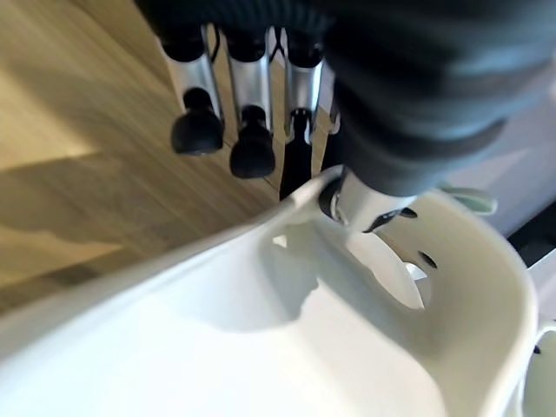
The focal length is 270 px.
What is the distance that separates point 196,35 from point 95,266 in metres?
0.135

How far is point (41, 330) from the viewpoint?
0.112m

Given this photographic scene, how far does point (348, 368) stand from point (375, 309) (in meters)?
0.044

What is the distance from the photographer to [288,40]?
0.108 m

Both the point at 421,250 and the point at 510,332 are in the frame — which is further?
the point at 421,250

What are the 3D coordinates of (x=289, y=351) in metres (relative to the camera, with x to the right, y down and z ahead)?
(0.003, 0.068, 0.145)

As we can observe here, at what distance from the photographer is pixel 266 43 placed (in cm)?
10.6

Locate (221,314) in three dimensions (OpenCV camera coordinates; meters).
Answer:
(-0.032, 0.046, 0.138)

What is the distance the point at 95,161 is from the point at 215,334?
0.478ft

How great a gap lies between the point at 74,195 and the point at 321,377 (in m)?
0.182

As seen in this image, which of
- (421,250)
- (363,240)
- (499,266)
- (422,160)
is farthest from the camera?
(363,240)

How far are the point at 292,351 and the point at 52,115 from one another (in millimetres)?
216

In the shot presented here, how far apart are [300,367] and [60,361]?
0.106 meters

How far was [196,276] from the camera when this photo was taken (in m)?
0.139

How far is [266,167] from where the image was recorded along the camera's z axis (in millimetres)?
136

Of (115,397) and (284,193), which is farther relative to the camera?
(284,193)

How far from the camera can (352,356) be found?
0.158 metres

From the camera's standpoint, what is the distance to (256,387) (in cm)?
13.3

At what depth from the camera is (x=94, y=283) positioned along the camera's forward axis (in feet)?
0.443

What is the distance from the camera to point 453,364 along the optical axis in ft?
0.493

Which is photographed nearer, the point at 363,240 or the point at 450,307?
the point at 450,307

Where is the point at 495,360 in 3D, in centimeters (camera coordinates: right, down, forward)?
(10.2, 6.6, 13.1)

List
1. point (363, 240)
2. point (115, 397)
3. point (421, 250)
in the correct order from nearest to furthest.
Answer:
point (115, 397)
point (421, 250)
point (363, 240)
